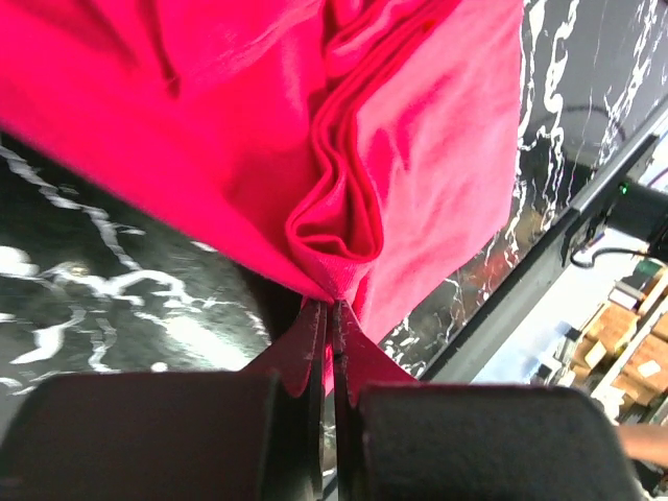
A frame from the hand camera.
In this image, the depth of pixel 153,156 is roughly 0.121 m.
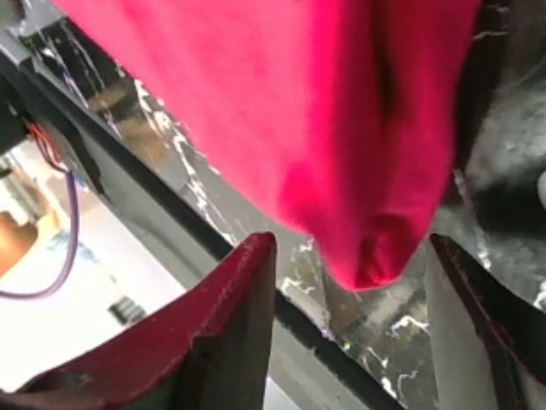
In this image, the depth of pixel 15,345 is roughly 2.521 m.
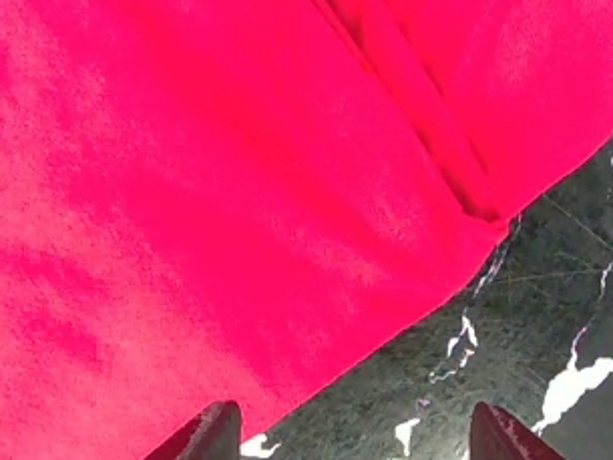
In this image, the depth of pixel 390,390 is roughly 0.228 m.
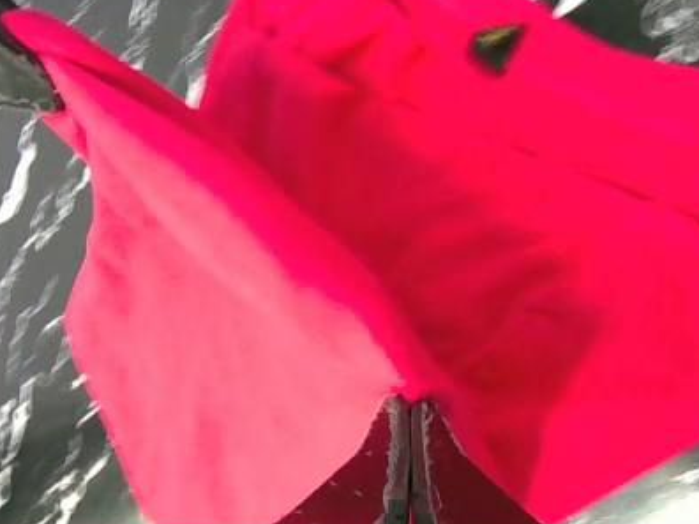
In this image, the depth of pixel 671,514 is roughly 0.191 m.
